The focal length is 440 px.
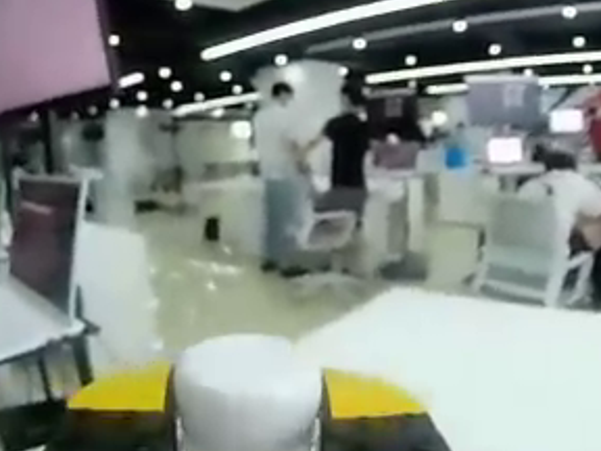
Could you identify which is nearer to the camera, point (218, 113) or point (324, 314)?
point (324, 314)

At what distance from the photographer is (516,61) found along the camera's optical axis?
5019 millimetres

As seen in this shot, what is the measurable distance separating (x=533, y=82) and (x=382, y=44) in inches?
115.50

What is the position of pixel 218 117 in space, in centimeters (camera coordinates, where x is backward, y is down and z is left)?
(-516.1, -129.2, 98.3)

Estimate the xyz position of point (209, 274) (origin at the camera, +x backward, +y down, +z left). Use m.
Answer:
(-4.096, 0.468, 0.842)

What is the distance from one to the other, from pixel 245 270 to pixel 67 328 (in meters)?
3.559

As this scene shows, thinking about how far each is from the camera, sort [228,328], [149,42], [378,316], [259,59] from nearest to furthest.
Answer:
1. [378,316]
2. [228,328]
3. [149,42]
4. [259,59]

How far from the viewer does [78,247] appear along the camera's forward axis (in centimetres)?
63.3

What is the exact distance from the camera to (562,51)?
4759 mm

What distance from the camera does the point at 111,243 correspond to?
197.6 centimetres

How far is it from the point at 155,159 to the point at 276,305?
9.040 ft

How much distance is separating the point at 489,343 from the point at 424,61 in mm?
5214

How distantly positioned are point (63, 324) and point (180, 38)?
4.985 metres

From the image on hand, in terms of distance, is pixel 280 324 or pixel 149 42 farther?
pixel 149 42

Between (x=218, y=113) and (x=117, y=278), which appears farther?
(x=218, y=113)

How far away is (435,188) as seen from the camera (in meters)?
4.957

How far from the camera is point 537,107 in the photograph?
295.6 cm

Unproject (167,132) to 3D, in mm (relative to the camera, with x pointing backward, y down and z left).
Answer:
(-5060, -1106, 1579)

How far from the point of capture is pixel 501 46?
5.034 meters

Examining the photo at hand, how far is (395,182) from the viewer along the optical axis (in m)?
3.803

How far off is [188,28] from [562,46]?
481.7 cm

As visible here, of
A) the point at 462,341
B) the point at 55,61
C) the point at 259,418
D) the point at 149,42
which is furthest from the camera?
the point at 149,42

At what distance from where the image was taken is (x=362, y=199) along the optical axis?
127.52 inches
